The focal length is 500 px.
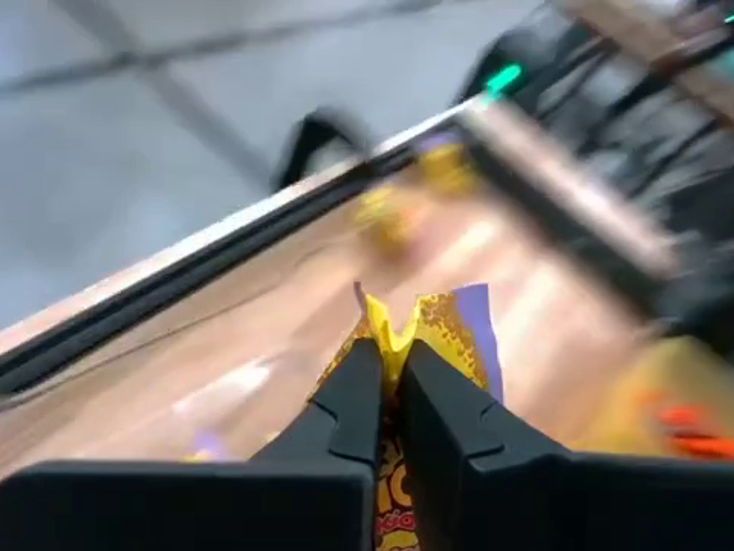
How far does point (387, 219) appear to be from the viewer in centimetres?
46.1

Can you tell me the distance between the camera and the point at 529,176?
0.631m

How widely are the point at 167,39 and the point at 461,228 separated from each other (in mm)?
2032

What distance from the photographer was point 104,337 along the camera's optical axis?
0.317m

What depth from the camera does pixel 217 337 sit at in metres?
0.351

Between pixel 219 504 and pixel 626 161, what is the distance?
2.817 m

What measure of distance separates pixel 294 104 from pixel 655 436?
78.81 inches

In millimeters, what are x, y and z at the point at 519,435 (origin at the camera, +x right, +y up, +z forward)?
(20, -21, 66)

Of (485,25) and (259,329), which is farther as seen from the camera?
(485,25)

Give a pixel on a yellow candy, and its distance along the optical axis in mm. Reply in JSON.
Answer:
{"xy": [450, 340], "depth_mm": 112}

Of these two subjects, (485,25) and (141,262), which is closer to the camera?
(141,262)

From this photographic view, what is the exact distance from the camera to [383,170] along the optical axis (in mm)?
523

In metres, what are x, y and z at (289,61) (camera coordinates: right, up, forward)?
(-0.364, 0.999, 2.306)

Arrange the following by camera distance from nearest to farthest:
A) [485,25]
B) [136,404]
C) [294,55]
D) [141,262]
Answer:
[136,404] → [141,262] → [294,55] → [485,25]

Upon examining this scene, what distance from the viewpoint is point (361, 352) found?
9.7cm

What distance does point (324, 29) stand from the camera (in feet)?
8.671

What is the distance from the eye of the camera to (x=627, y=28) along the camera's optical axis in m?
1.392

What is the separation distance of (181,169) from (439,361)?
1.708 m
